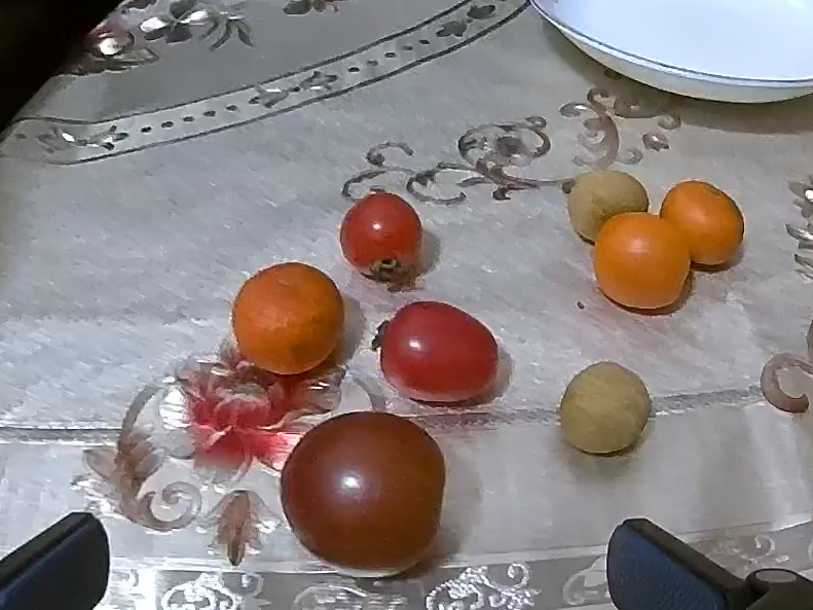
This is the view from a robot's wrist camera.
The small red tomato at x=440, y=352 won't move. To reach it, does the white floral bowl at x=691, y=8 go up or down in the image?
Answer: down
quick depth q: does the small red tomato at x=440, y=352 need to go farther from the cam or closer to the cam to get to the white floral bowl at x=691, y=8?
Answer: farther
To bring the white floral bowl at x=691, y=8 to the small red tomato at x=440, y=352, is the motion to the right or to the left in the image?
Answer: left
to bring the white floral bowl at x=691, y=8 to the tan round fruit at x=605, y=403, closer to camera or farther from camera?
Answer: closer
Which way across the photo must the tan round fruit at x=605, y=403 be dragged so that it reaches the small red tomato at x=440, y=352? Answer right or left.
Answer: left
